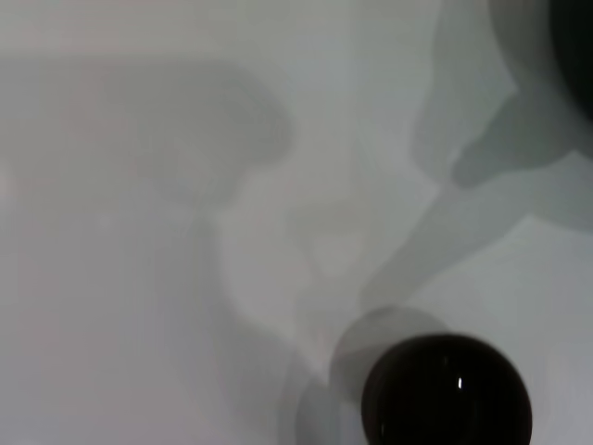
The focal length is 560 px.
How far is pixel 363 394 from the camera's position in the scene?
0.604ft

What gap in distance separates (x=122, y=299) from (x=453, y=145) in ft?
0.410

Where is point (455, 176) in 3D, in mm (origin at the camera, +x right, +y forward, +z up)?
(59, 202, 17)

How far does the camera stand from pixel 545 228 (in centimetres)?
20.5

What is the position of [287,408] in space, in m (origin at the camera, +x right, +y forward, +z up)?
(-0.001, 0.183, -0.059)

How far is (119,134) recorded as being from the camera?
184 millimetres

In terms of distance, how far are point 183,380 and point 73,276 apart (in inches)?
1.86

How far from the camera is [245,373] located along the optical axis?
182 mm

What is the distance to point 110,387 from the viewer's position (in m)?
0.174

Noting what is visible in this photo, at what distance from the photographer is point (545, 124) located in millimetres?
210

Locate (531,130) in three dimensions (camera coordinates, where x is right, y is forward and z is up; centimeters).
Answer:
(8.8, 20.9, 3.5)

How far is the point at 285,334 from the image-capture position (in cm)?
18.5

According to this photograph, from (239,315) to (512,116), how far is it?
122 millimetres

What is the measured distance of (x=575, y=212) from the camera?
8.19 inches

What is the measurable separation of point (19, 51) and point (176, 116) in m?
0.052

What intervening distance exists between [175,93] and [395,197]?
83mm

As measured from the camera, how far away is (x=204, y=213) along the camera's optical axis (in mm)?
185
